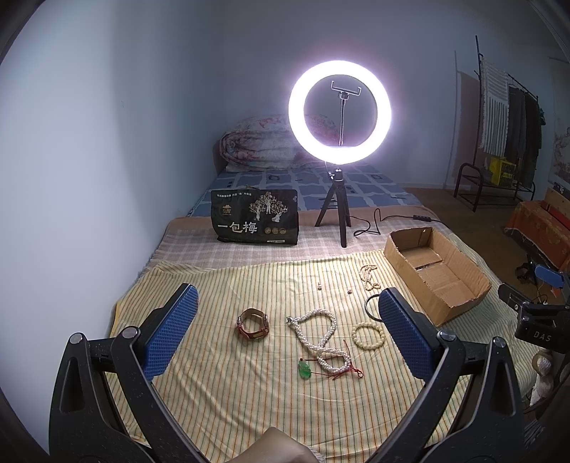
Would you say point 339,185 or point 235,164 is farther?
point 235,164

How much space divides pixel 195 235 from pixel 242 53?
1518mm

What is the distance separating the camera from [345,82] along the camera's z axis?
420 millimetres

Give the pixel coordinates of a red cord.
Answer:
[338,375]

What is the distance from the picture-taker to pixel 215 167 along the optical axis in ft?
4.035

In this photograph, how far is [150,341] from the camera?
62 mm

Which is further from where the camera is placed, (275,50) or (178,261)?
(275,50)

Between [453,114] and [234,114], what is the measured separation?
2118 mm

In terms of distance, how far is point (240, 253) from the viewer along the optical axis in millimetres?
559

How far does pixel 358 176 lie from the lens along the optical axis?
1.189 metres

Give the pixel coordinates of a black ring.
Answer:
(370, 306)

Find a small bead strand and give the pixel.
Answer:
(367, 276)

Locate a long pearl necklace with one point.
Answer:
(320, 338)

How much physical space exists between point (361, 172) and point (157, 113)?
3.707ft

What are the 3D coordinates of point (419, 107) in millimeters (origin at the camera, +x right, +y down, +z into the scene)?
(1240, -1086, 1540)

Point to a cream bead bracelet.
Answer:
(367, 334)

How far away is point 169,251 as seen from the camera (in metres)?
0.563

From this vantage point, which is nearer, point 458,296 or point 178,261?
point 458,296

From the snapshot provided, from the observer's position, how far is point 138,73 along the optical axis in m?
0.392

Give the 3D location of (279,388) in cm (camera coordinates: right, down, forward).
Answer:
(-1.0, 24.6, 26.2)

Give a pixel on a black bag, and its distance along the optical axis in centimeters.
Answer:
[255, 221], 57.6 centimeters

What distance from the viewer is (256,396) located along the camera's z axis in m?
0.249
